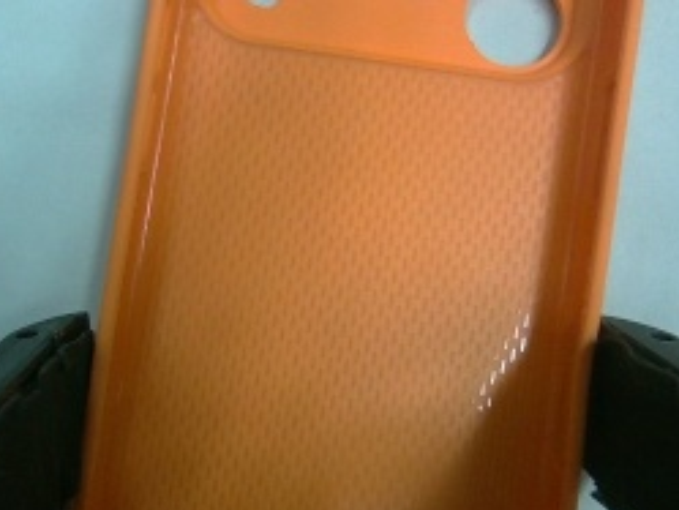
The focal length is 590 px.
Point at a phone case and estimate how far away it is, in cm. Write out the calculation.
Location: (342, 339)
Edges: (106, 295), (590, 358)
Size in pixels = sqrt((590 - 106)**2 + (358 - 295)**2) = 488 px
Physical size ~ 7.1 cm
Distance = focal length * physical size / size in pixels = 590 * 7.1 / 488 = 8.6 cm
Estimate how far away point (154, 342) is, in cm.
9.1
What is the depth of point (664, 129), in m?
0.10
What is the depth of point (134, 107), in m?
0.10
